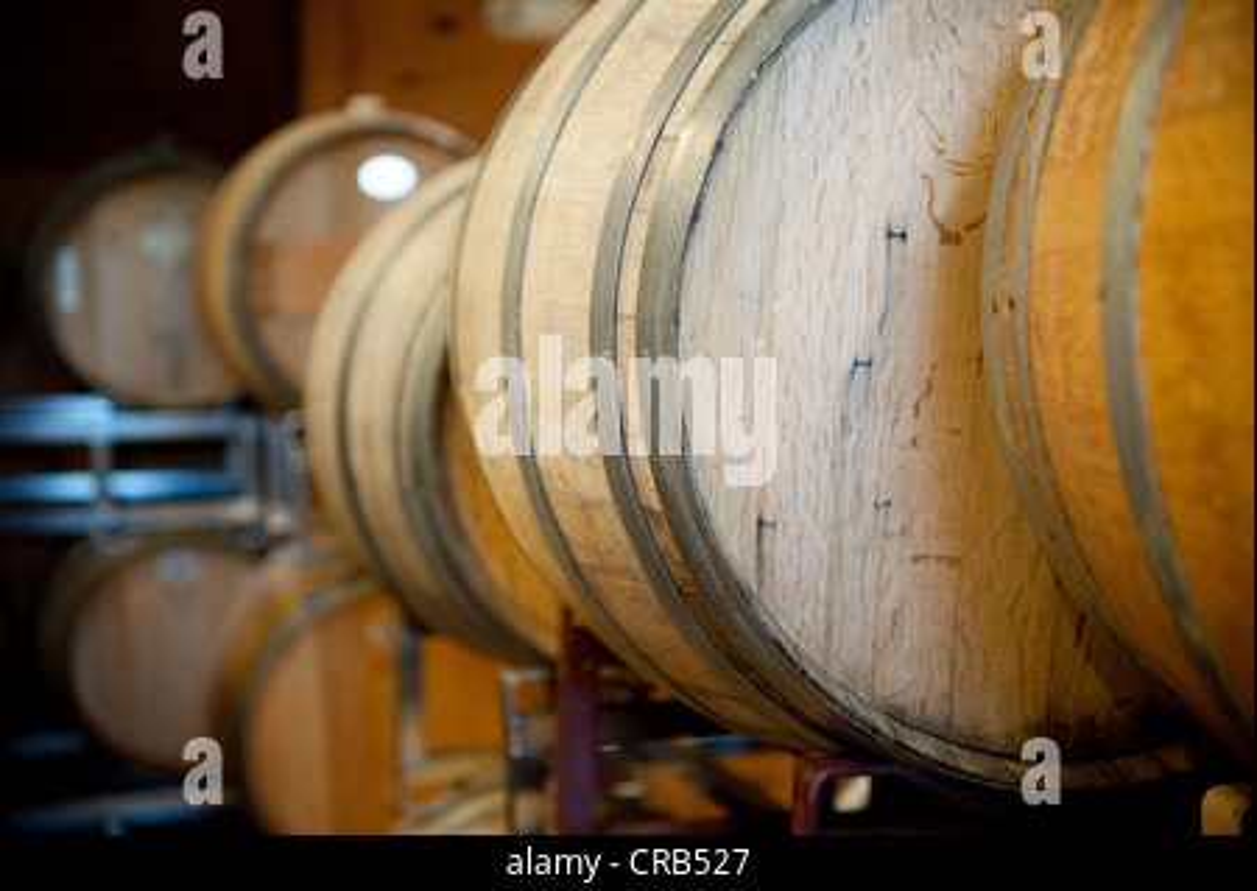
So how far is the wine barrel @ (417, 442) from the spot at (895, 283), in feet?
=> 2.9
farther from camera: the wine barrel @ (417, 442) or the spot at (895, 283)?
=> wine barrel @ (417, 442)
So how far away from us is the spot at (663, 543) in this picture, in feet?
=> 6.3
